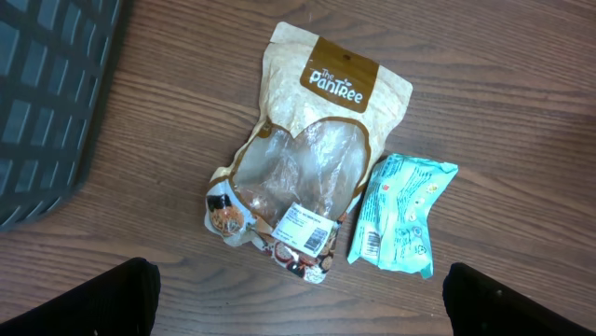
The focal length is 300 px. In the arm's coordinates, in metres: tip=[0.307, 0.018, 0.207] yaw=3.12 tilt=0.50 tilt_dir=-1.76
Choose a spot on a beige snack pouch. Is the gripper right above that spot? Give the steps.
Beige snack pouch: pixel (282, 197)
Where the gripper would land: (279, 212)
Offset right in the picture ≈ 0.004 m
Offset up in the picture ≈ 0.014 m
Picture right, in the arm's axes = (cos(yaw), sin(yaw)) = (cos(3.12), sin(3.12)) = (-1.000, 0.022)
Picture up, in the arm's axes = (-sin(yaw), cos(yaw)) = (-0.022, -1.000)
Move = offset right × picture right + offset up × picture up = 0.004 × (-1.000, 0.022) + 0.014 × (-0.022, -1.000) = (-0.004, -0.014) m
Goal = tip + move = (0.307, 0.018) + (-0.004, -0.014) = (0.303, 0.004) m
Distance to move = √((-0.004)² + (-0.014)²) = 0.015 m
Lined up (within 0.02 m)? 0.015 < 0.02, so yes
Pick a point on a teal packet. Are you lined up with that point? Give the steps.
Teal packet: pixel (411, 180)
Where the gripper would land: (279, 212)
Offset right in the picture ≈ 0.124 m
Offset up in the picture ≈ 0.031 m
Picture right, in the arm's axes = (cos(yaw), sin(yaw)) = (cos(3.12), sin(3.12)) = (-1.000, 0.022)
Picture up, in the arm's axes = (-sin(yaw), cos(yaw)) = (-0.022, -1.000)
Move = offset right × picture right + offset up × picture up = 0.124 × (-1.000, 0.022) + 0.031 × (-0.022, -1.000) = (-0.125, -0.028) m
Goal = tip + move = (0.307, 0.018) + (-0.125, -0.028) = (0.182, -0.010) m
Distance to move = √((-0.125)² + (-0.028)²) = 0.128 m
Lined up (within 0.02 m)? 0.128 ≥ 0.02, so no
